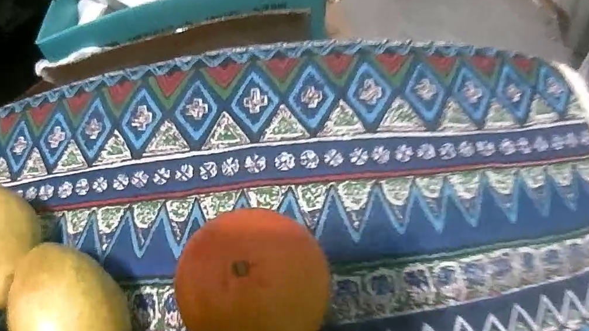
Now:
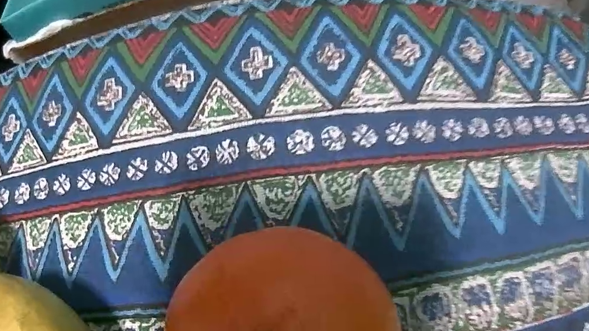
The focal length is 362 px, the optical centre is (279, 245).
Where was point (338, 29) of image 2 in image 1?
[318, 75]
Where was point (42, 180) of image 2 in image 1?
[83, 181]
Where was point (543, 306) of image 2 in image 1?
[475, 289]
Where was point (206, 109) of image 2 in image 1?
[216, 134]
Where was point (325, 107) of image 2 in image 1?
[305, 135]
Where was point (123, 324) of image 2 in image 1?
[143, 290]
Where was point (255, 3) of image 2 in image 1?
[257, 52]
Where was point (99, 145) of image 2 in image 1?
[132, 157]
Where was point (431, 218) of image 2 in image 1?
[382, 219]
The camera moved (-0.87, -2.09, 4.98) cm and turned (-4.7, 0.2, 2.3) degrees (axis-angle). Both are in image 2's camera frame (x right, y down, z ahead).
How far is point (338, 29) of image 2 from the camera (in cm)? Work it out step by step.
Match in image 1: (318, 75)
Lens distortion: too large to triangulate
Depth by eye ≈ 14.9 cm
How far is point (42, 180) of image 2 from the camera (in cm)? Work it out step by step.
Match in image 1: (83, 181)
Lens distortion: too large to triangulate
Depth by eye ≈ 15.3 cm
